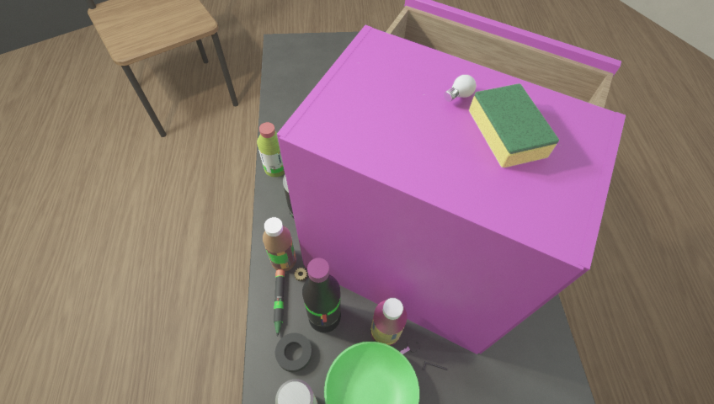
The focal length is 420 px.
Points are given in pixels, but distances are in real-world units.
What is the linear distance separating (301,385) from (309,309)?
0.379 feet

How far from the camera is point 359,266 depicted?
69.1 centimetres

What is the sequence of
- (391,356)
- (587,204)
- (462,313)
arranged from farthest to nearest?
(391,356) → (462,313) → (587,204)

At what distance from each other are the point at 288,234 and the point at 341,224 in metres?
0.179

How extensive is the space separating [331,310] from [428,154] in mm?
316

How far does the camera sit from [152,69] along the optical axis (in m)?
2.278

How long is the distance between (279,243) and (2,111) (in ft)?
7.167

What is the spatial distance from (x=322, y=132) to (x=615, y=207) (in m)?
1.841

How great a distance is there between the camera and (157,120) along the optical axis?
6.395 feet

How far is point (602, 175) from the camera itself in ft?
1.573

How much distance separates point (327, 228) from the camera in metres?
0.632

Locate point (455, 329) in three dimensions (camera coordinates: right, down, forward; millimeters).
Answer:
(166, 214, 706)

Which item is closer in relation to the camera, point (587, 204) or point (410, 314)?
point (587, 204)

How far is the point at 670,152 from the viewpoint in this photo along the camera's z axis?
6.786ft

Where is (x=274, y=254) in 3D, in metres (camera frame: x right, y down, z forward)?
(-0.149, 0.095, 0.757)

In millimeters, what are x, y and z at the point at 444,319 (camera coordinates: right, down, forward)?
(145, 194, 694)

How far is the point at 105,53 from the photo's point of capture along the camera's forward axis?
233.4 cm

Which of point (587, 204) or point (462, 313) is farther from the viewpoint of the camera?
point (462, 313)

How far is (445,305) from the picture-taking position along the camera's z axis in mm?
647

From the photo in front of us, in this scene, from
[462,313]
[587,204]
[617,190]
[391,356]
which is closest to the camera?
[587,204]

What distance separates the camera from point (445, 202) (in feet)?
1.495

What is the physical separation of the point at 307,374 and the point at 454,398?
0.253 meters

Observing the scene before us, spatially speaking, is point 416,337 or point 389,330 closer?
point 389,330
